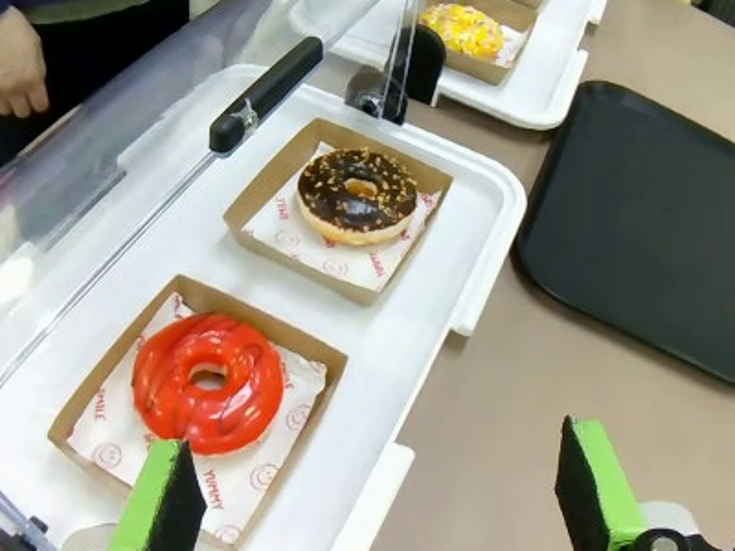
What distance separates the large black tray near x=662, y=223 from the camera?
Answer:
Around 59.1 centimeters.
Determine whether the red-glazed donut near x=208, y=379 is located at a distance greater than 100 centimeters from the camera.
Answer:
No.
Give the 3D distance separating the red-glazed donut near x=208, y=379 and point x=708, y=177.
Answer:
Around 55.6 centimeters.
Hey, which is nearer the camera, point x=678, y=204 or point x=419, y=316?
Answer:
Point x=419, y=316.
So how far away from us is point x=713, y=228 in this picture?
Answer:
Around 60.0 centimeters.
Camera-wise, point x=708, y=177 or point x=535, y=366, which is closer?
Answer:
Point x=535, y=366.
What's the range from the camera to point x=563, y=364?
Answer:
Around 47.8 centimeters.
